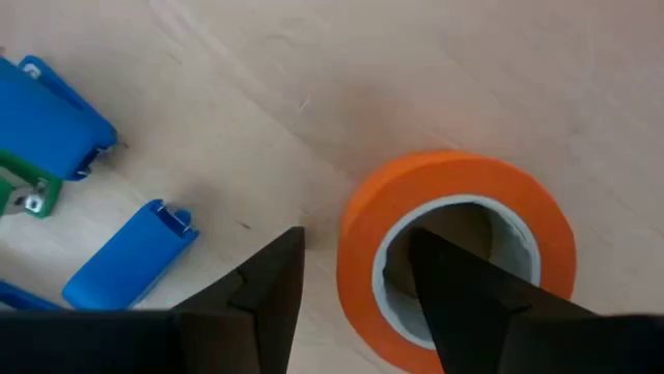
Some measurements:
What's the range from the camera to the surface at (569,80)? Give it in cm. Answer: 9.9
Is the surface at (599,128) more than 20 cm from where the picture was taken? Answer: No
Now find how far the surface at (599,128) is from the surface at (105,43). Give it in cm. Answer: 15.3
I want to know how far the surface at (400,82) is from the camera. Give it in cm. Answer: 10.1
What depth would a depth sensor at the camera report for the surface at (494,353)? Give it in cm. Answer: 6.3
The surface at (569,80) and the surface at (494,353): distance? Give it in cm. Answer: 8.3
